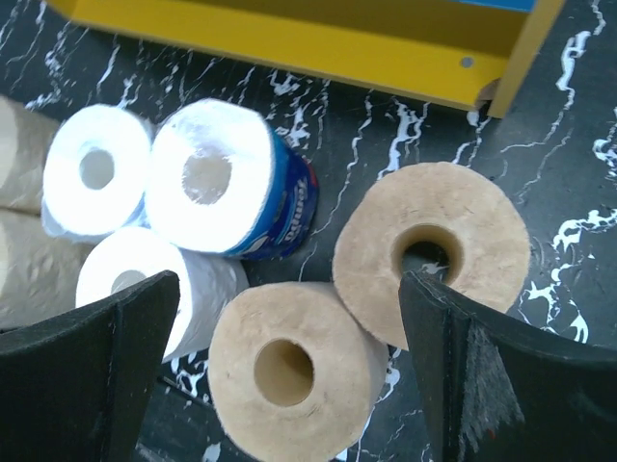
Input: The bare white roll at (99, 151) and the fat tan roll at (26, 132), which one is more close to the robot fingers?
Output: The bare white roll.
